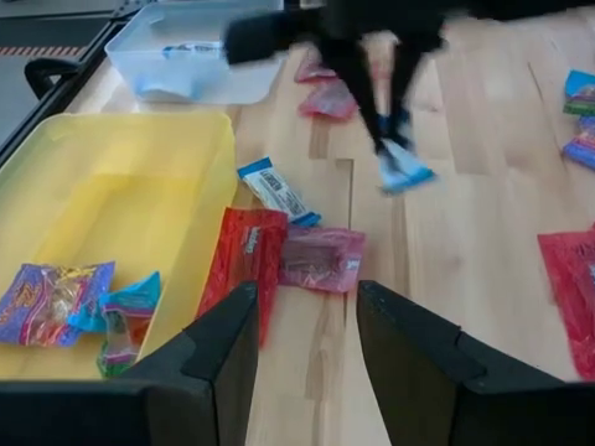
what is distance of the spot at <450, 253> to the camera
Answer in centimetres. Roughly is fine. Spell it out.
thirty centimetres
what is distance of the spot at <129, 166> to the camera
Answer in centimetres. Roughly is fine. Spell it out.
thirty-nine centimetres
what is distance of the red packet at <249, 253> to the camera
Answer in centimetres. Roughly is fine. Spell it out.
thirty centimetres
what is distance of the pink packet at <321, 258> to the camera
Answer in centimetres. Roughly is fine. Spell it out.
thirty centimetres
